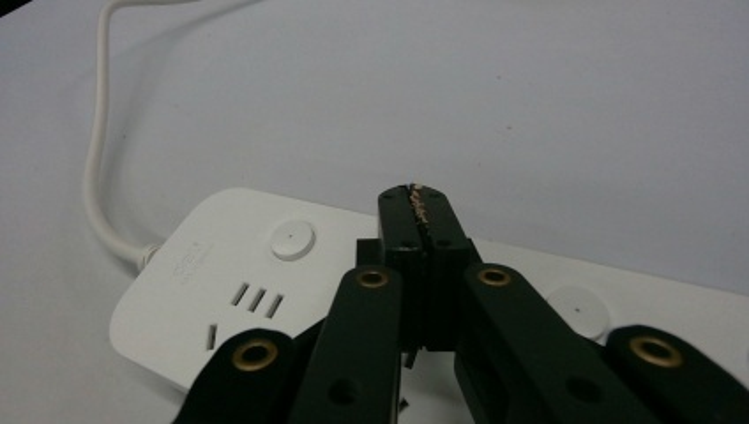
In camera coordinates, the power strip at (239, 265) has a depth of 12.6cm.
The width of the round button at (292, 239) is 1.5cm.
